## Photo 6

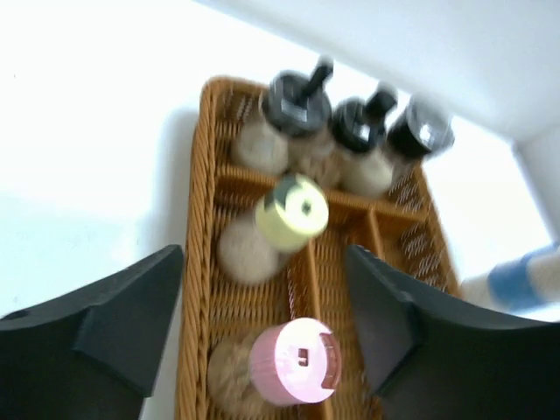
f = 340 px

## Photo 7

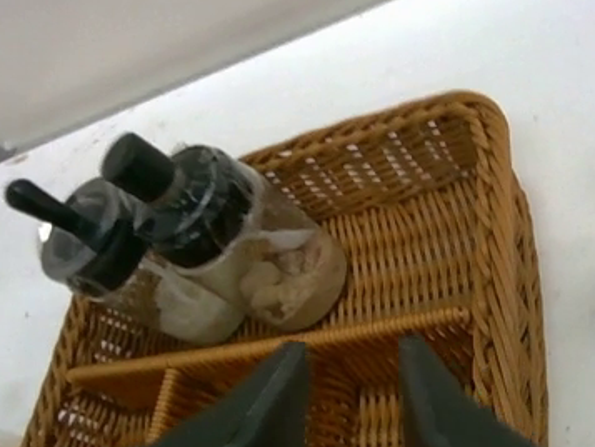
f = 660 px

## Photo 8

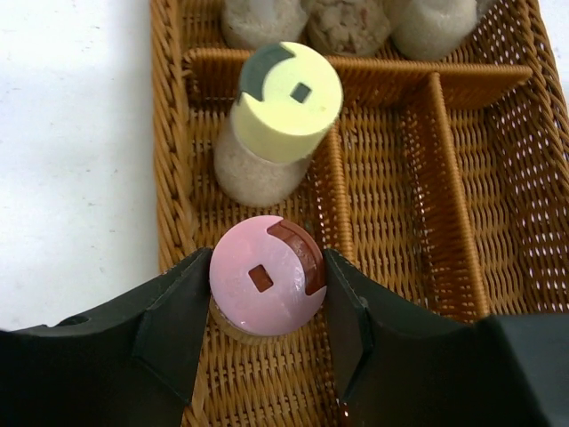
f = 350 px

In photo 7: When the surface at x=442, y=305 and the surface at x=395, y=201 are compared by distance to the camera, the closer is the surface at x=442, y=305.
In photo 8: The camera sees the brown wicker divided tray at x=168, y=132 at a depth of 195 millimeters.
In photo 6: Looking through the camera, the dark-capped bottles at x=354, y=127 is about 323 millimeters away.
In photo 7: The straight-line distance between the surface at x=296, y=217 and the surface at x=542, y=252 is 128 millimeters.
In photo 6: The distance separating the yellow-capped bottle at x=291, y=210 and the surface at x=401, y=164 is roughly 184 millimeters.
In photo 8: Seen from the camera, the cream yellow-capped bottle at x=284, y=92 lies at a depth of 153 millimeters.
